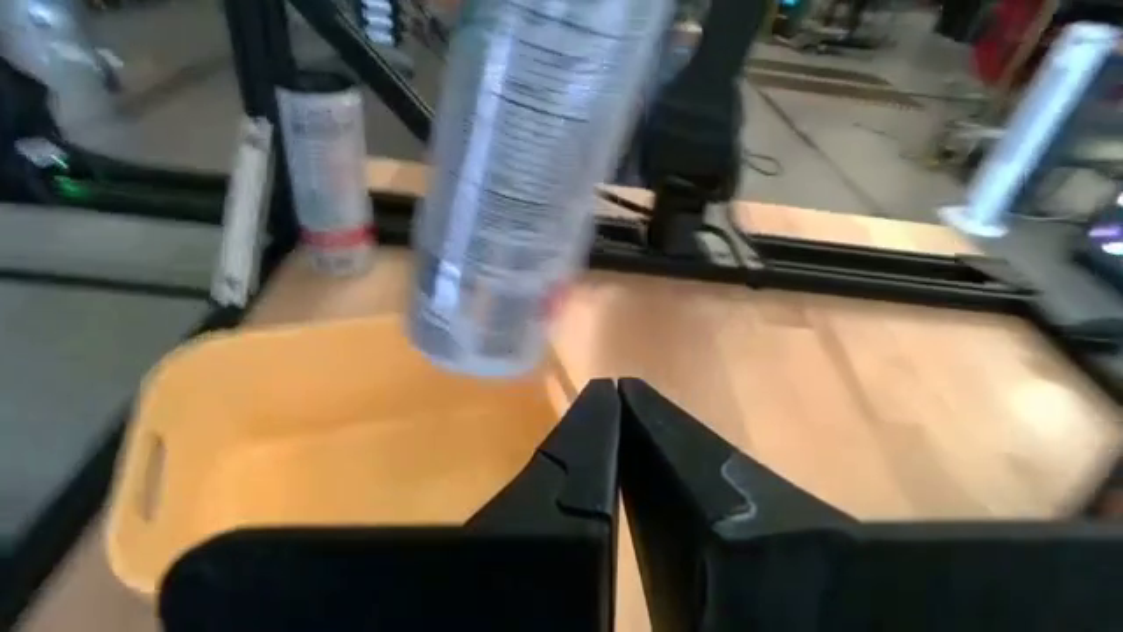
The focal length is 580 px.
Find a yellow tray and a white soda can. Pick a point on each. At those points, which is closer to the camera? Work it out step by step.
Yellow tray: at (302, 429), depth ≈ 34.6 cm
White soda can: at (318, 99), depth ≈ 40.7 cm
Depths: 34.6 < 40.7
Answer: yellow tray
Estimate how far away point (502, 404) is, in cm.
38.3
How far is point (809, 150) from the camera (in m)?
3.52
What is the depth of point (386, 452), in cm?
35.2
